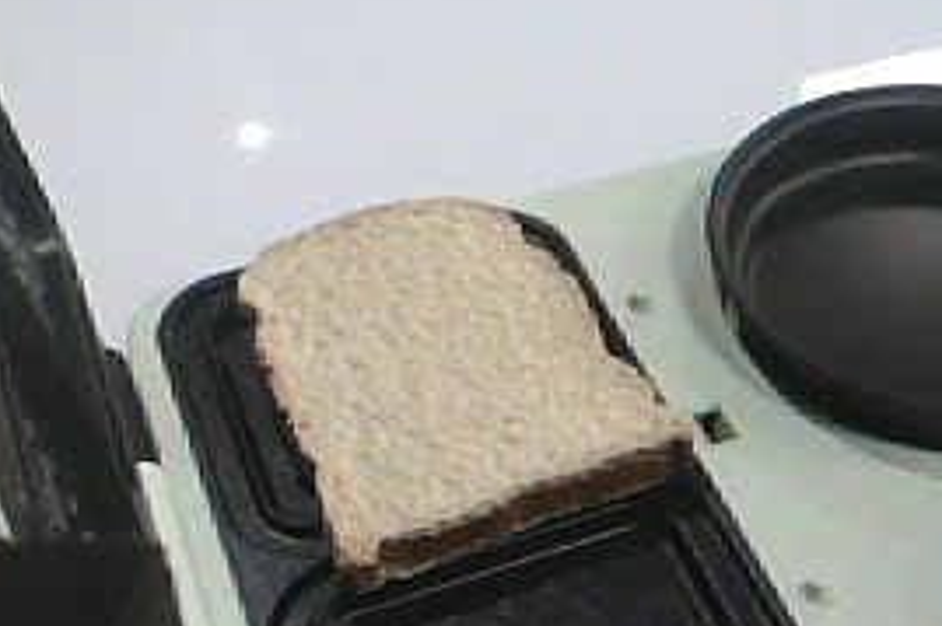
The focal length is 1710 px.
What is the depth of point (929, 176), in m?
0.620
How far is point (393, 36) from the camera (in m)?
0.763
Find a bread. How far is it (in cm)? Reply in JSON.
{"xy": [463, 407], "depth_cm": 50.0}
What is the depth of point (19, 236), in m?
0.404
